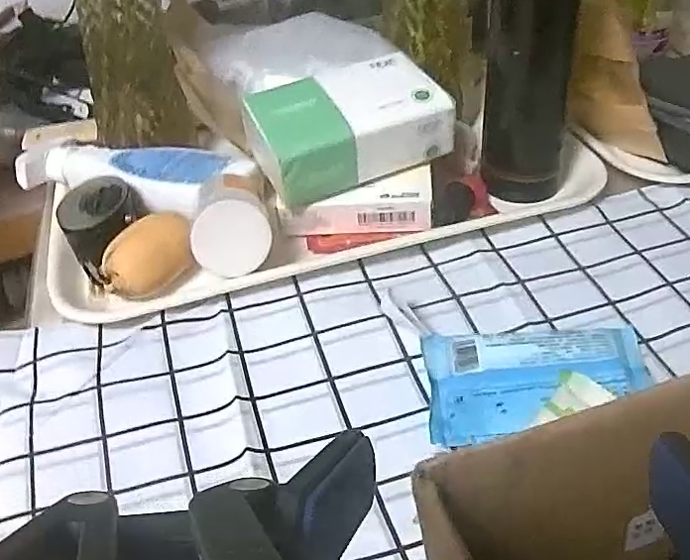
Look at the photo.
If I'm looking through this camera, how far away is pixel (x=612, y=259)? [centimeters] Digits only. 49.5
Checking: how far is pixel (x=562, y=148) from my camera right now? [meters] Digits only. 0.604
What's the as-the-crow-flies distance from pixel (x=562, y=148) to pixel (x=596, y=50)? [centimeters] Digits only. 9.4
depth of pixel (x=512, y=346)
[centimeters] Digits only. 41.4
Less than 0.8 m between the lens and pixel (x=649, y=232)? Yes.
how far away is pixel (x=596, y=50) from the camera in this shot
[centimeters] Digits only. 54.6
